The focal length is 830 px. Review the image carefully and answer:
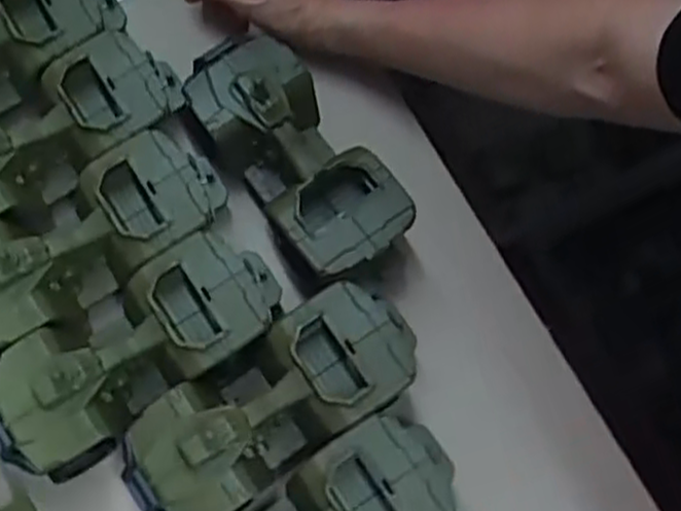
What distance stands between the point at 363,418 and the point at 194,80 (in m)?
0.244

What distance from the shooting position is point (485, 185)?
3.992 feet

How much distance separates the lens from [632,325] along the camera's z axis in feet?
3.479

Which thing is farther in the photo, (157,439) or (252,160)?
(252,160)

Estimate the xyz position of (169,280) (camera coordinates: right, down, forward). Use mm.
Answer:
(-107, 15, 510)

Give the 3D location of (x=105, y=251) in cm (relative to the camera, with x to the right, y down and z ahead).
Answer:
(-15.2, -0.3, 52.8)

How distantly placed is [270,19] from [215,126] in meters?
0.095

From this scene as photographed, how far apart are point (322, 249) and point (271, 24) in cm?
17.4

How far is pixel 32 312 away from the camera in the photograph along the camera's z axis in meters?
0.493

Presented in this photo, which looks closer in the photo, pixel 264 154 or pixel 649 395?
pixel 264 154

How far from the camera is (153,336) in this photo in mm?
493

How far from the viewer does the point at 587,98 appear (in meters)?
0.458

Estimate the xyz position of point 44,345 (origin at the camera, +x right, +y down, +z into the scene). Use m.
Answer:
(-0.178, 0.054, 0.487)

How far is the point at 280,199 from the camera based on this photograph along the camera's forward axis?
1.790ft

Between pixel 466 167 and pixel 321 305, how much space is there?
727mm

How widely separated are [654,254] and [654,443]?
236 millimetres

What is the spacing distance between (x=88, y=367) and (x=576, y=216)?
2.317ft

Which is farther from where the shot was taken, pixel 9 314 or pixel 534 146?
pixel 534 146

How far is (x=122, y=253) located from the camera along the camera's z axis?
50.5 centimetres

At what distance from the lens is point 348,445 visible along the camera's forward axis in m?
0.479

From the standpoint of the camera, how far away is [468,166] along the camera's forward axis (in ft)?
3.907

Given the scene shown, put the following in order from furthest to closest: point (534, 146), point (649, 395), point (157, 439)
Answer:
point (534, 146) → point (649, 395) → point (157, 439)

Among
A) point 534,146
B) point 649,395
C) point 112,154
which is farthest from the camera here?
point 534,146
